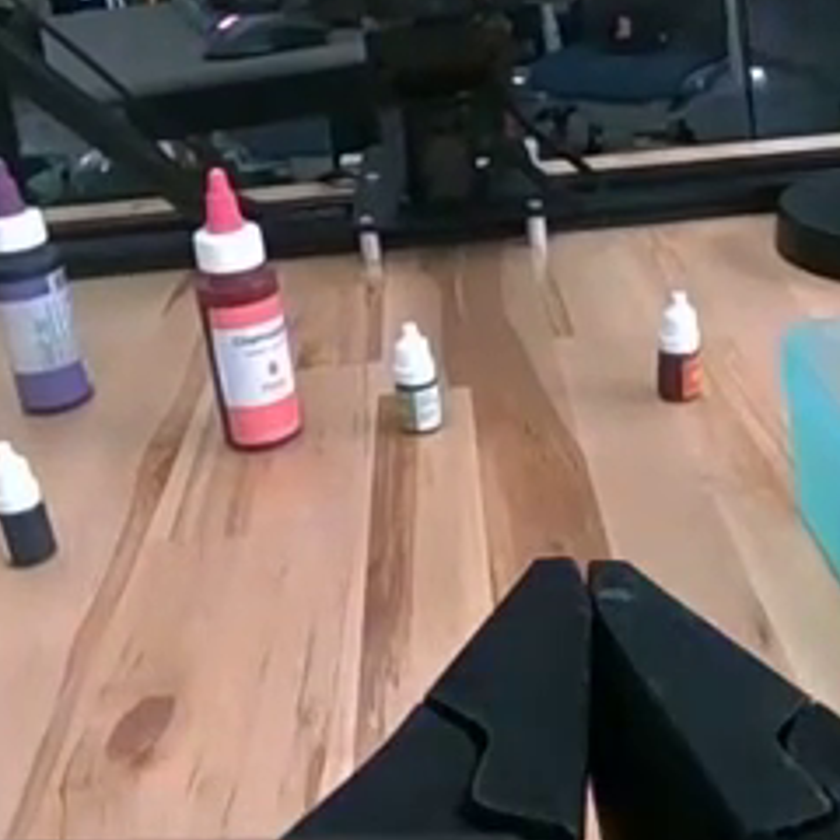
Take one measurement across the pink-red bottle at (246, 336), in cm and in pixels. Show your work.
Real size ≈ 12.0 cm
Opposite edges: (215, 169), (267, 444)
Size in the image = sqrt((267 - 215)^2 + (444 - 169)^2) = 280 px
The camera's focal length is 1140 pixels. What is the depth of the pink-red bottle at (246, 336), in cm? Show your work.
Depth = focal length * real size / size in the image = 1140 * 12.0 / 280 = 48.9 cm
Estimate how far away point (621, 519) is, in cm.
42.9
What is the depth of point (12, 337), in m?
0.55
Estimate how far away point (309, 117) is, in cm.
105.7
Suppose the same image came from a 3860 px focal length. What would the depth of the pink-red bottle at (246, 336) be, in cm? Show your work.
Depth = focal length * real size / size in the image = 3860 * 12.0 / 280 = 165.4 cm
